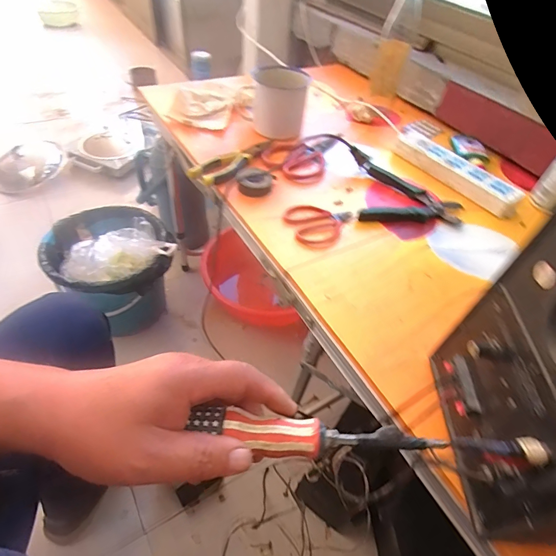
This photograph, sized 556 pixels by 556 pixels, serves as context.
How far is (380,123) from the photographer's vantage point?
744 mm

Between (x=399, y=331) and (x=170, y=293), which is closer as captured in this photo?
(x=399, y=331)

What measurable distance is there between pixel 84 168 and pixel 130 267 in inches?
31.45

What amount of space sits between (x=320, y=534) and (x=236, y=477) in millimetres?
199

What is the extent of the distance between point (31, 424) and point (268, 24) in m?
1.159

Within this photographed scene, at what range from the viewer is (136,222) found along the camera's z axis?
958 mm

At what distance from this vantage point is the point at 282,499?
0.770 meters

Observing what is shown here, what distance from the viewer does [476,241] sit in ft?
1.779

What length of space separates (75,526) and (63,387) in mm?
642

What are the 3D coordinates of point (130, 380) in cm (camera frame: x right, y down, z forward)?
(-8.5, 5.9, 21.2)

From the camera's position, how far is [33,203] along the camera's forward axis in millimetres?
1379

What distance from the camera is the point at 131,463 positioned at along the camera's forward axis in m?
0.192

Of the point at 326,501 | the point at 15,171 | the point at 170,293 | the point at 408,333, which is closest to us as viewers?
the point at 408,333

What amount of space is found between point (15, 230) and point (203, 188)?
1154mm

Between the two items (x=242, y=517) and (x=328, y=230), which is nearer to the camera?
(x=328, y=230)

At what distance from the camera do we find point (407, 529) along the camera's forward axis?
2.295 ft

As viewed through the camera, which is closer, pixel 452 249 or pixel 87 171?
pixel 452 249

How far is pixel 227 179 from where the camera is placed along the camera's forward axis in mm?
569

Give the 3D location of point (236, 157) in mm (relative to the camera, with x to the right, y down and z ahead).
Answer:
(-67, -197, 602)

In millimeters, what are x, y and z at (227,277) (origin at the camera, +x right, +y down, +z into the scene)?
(-162, -2, 1173)

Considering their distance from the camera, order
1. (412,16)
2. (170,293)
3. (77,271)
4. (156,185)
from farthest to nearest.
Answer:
(170,293) → (156,185) → (77,271) → (412,16)

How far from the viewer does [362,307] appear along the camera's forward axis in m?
0.438

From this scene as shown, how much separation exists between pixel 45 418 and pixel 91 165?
4.816 feet
